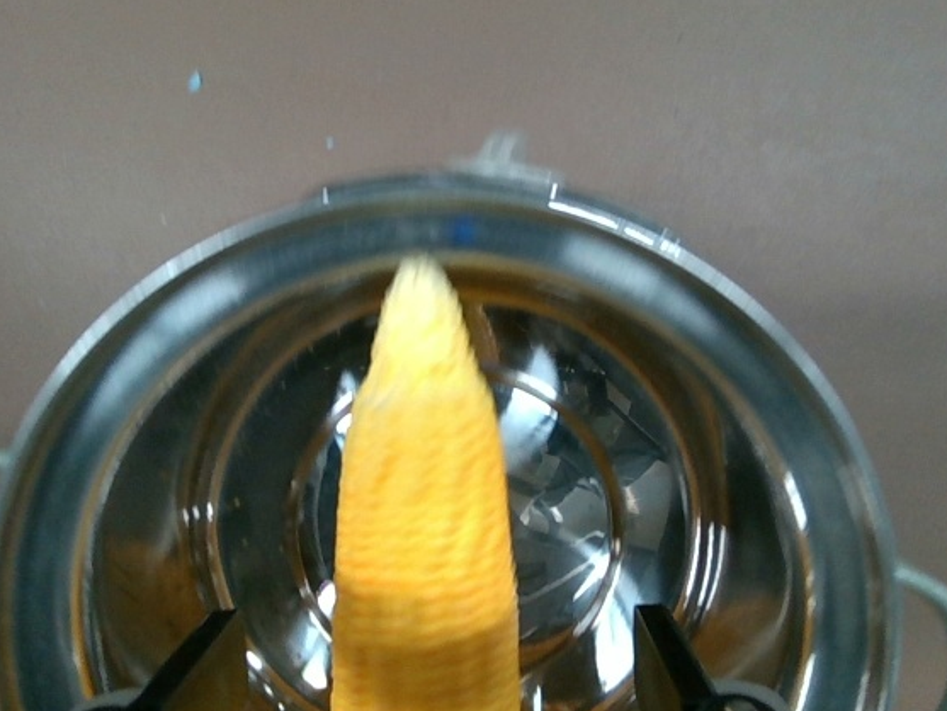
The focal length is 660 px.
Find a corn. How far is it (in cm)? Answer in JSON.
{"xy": [422, 528], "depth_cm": 18.2}
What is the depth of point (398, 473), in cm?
18.3
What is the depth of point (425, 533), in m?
0.182
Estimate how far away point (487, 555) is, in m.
0.187
